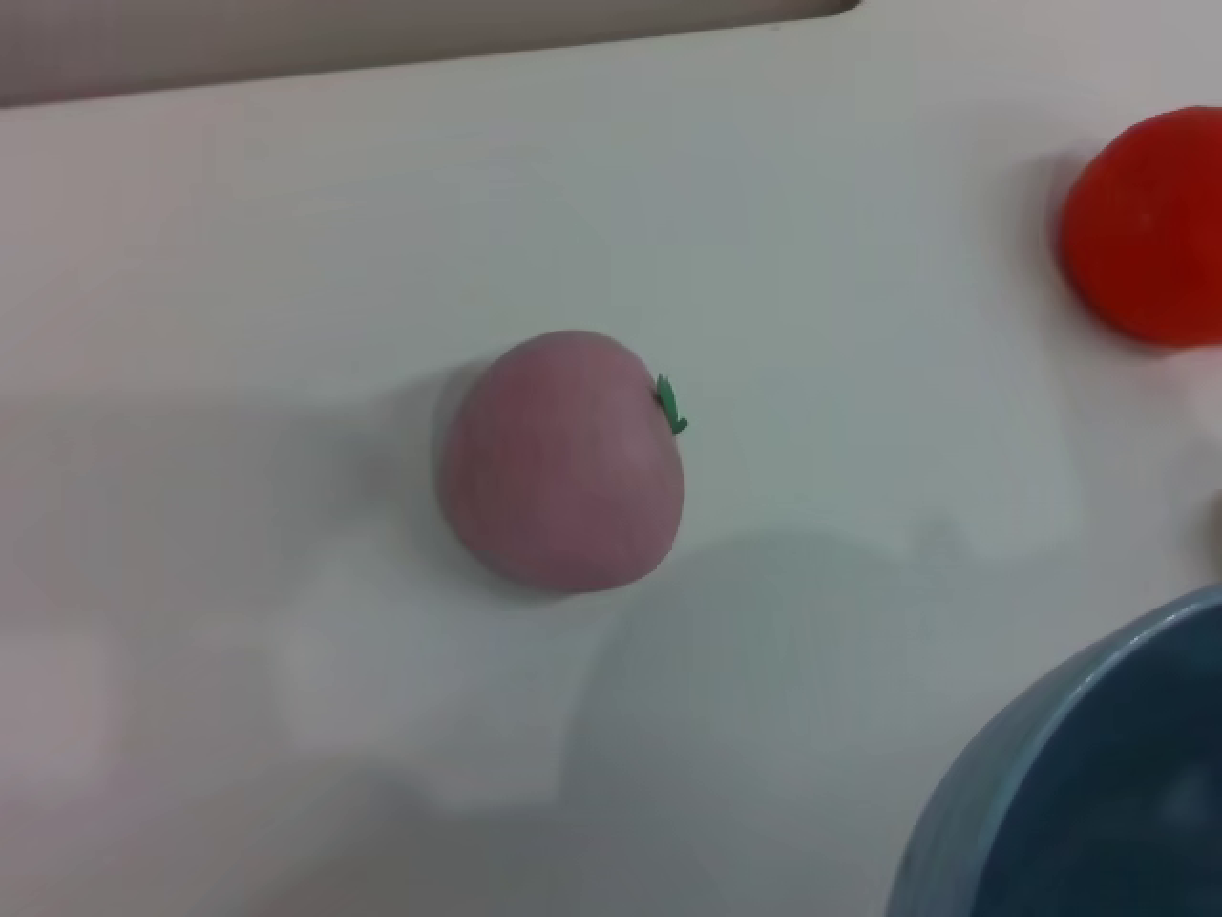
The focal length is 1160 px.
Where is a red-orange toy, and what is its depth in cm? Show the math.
Location: (1150, 226)
Endpoints: (1138, 123), (1138, 342)
Apparent span = 342 - 123 = 219 px
True span ~ 7.3 cm
Depth = focal length * true span / apparent span = 1160 * 7.3 / 219 = 38.7 cm
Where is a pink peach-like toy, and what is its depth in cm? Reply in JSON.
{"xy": [562, 459], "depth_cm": 25.5}
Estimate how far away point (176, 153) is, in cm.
30.8
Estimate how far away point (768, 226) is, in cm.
37.0
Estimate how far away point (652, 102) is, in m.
0.375
